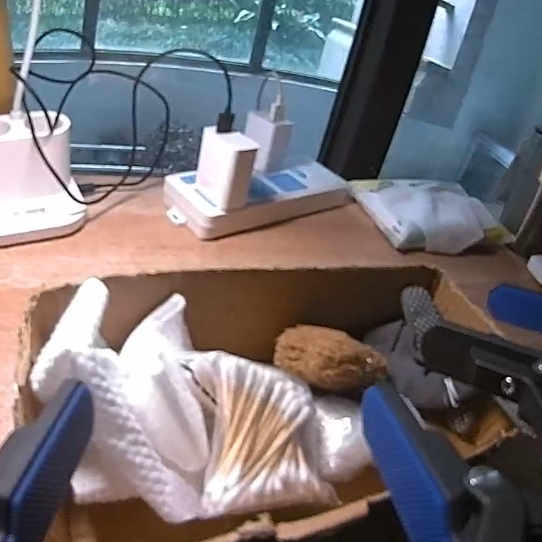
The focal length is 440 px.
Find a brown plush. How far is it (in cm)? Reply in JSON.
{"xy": [323, 358], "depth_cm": 20.5}
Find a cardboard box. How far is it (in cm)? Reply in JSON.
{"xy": [236, 309], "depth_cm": 23.9}
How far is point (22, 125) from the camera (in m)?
0.314
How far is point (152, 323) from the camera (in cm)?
20.9
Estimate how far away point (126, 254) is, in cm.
33.3
